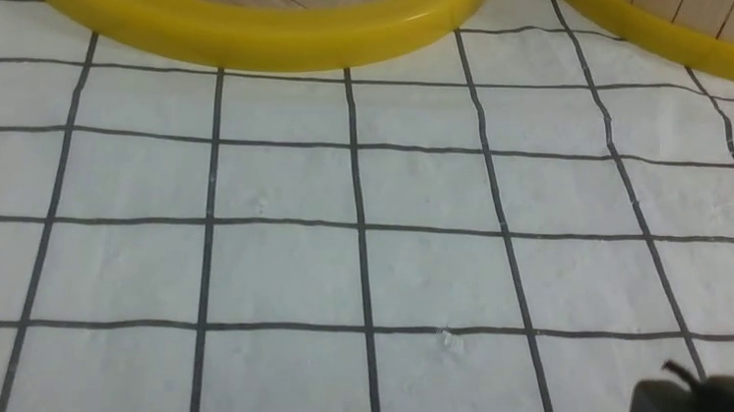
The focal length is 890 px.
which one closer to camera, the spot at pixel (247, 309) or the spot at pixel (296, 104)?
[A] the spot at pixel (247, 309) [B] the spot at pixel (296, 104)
A
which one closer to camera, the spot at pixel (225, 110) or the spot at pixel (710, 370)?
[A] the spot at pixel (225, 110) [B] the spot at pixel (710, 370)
B
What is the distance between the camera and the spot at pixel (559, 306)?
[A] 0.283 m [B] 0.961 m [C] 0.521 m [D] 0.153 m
A
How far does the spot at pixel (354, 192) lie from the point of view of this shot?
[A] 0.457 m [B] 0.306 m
B
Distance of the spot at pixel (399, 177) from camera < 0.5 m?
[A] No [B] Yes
B
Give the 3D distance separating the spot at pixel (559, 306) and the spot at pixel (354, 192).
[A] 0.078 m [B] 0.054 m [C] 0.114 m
A
